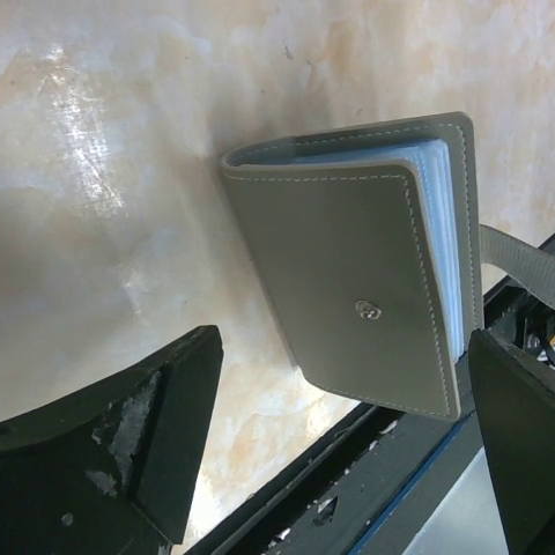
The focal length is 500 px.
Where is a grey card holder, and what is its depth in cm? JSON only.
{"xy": [355, 195], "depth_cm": 13.8}
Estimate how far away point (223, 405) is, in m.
0.20
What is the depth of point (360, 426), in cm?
29.0
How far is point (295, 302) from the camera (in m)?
0.19
